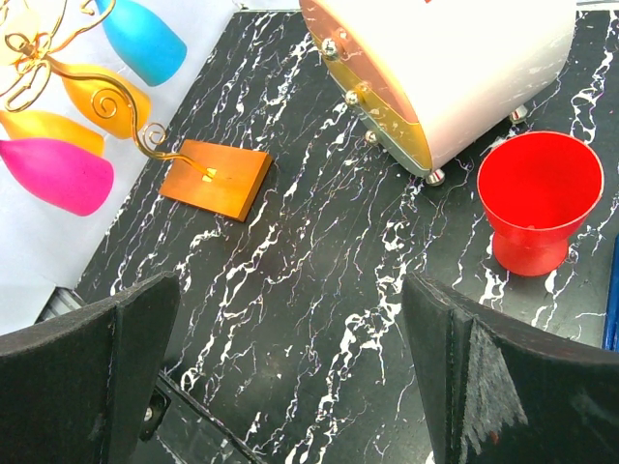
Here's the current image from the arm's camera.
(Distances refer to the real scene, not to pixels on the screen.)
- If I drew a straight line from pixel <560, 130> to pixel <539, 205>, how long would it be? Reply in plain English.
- Estimated: 6.1 in.
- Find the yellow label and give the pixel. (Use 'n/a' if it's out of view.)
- n/a
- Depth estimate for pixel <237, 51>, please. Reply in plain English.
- I'd say 31.4 in.
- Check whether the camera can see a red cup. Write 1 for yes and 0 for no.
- 1
